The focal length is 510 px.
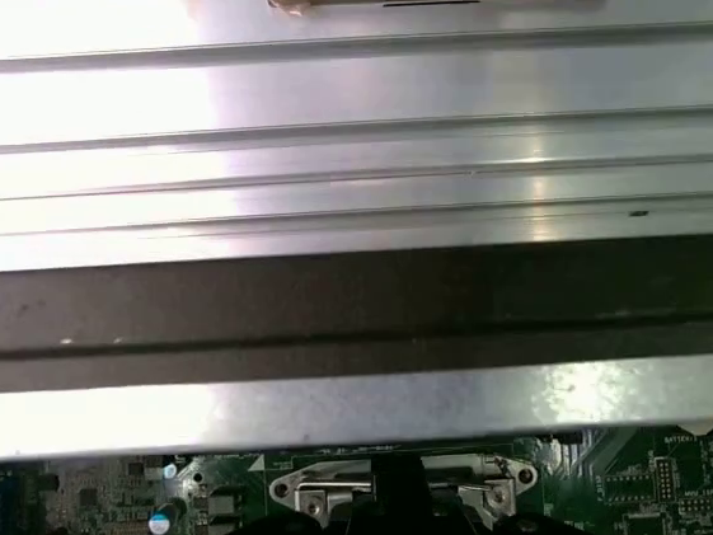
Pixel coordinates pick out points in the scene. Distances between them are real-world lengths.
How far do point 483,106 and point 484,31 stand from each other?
0.035m

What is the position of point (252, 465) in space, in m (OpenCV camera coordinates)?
(-0.040, 0.077, 0.194)

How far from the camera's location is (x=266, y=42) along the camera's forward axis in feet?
0.764

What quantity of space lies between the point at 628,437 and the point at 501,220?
4.12 inches

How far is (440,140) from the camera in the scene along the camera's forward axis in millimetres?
232

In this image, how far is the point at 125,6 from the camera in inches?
9.23

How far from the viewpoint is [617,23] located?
0.755ft

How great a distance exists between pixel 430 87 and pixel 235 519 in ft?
0.655

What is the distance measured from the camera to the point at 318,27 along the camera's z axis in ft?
0.763

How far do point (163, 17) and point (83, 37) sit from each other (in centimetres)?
3.8

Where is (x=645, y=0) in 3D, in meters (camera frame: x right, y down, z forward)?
(0.133, -0.123, 0.230)

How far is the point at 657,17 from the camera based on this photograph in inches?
9.04

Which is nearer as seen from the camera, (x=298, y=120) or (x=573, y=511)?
(x=573, y=511)

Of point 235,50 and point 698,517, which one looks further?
point 235,50

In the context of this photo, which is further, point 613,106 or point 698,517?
point 613,106

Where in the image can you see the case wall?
(371, 309)

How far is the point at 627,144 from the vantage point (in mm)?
231

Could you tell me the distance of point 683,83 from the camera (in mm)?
229
